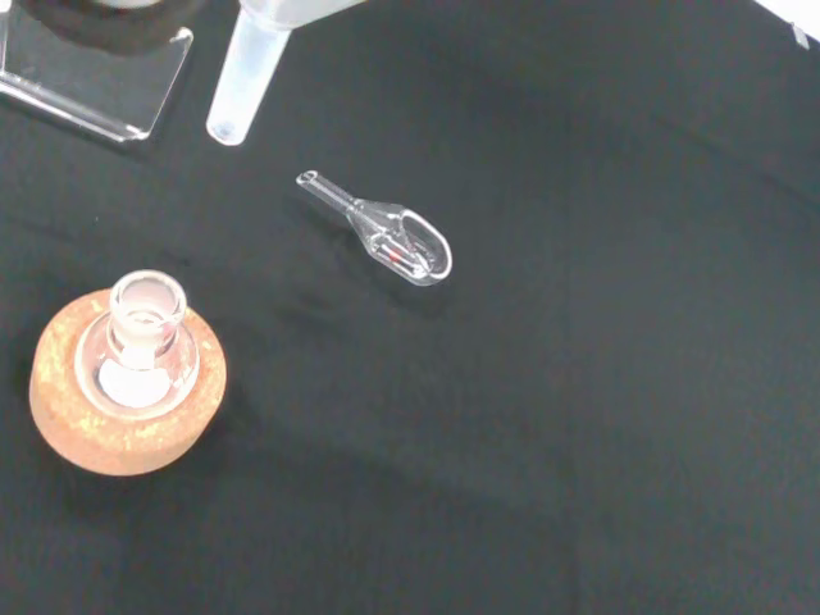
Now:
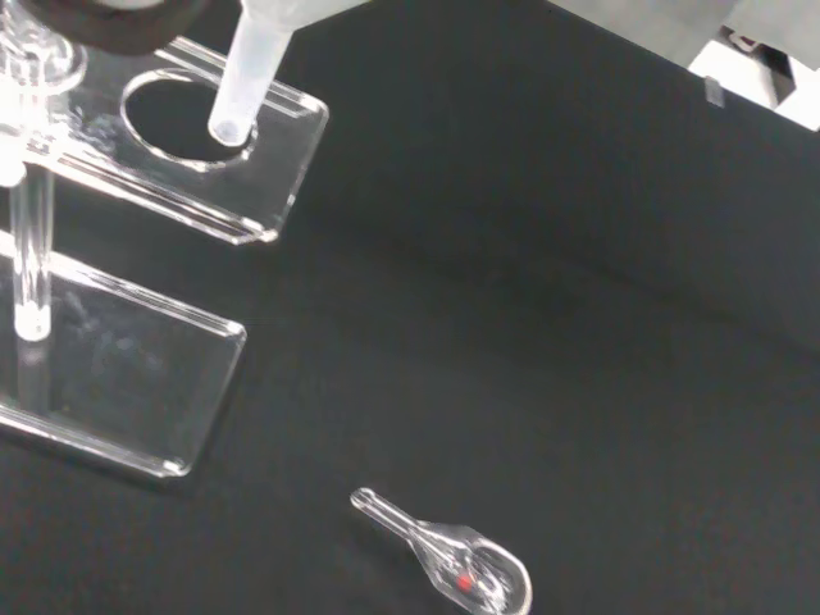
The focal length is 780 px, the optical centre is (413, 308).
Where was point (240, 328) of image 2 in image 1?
[187, 33]
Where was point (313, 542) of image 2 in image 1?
[263, 208]
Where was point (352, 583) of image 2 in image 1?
[299, 242]
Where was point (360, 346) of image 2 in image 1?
[297, 67]
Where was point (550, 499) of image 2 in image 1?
[467, 205]
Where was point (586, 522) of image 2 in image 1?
[497, 226]
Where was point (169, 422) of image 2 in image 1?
[125, 98]
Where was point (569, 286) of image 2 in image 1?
[484, 48]
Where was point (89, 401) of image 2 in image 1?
[48, 71]
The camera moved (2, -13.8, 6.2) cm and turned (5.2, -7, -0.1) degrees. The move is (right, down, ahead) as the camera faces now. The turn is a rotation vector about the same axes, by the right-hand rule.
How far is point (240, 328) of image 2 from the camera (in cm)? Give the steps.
Same point in image 1: (187, 33)
Lens distortion: small
Without the rotation = (187, 33) rotated by (-5.2, 7, 0.1) degrees = (292, 116)
Parallax in y = 116 - 328 = -212 px
Pixels from centre = 116 - 308 = -192 px
Depth = (focal length * move down - pixels from centre * move ahead) / parallax = (780 * (-13.8) - (-192) * 6.2) / (-212) = (-10764 - (-1190.4)) / (-212) = -9573.6 / (-212) = 45.2 cm
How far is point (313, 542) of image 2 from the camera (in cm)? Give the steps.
Same point in image 1: (263, 208)
Lens distortion: small
Without the rotation = (263, 208) rotated by (-5.2, 7, 0.1) degrees = (361, 280)
Parallax in y = 280 - 542 = -262 px
Pixels from centre = 280 - 308 = -28 px
Depth = (focal length * move down - pixels from centre * move ahead) / parallax = (780 * (-13.8) - (-28) * 6.2) / (-262) = (-10764 - (-173.6)) / (-262) = -10590.4 / (-262) = 40.4 cm
